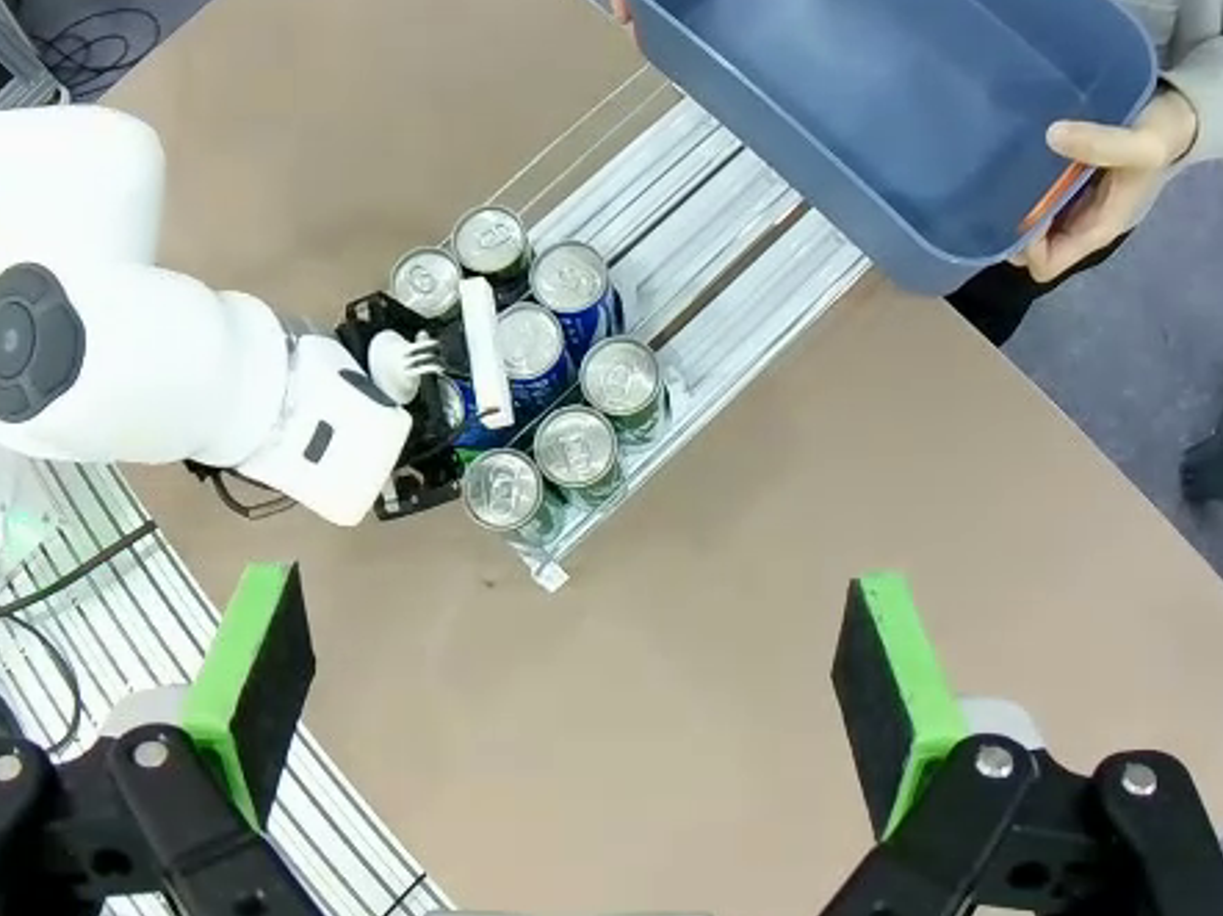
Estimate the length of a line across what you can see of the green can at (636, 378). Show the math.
True size ≈ 4.7 cm
Endpoints: (603, 410), (657, 360)
Size in pixels = sqrt((657 - 603)^2 + (410 - 360)^2) = 74 px
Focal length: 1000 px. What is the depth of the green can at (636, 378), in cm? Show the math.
Depth = focal length * true size / size in pixels = 1000 * 4.7 / 74 = 63.5 cm
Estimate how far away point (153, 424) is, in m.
0.40
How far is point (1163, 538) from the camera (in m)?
0.67
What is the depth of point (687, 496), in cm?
73.5
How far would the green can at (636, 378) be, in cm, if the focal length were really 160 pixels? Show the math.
Depth = focal length * true size / size in pixels = 160 * 4.7 / 74 = 10.2 cm
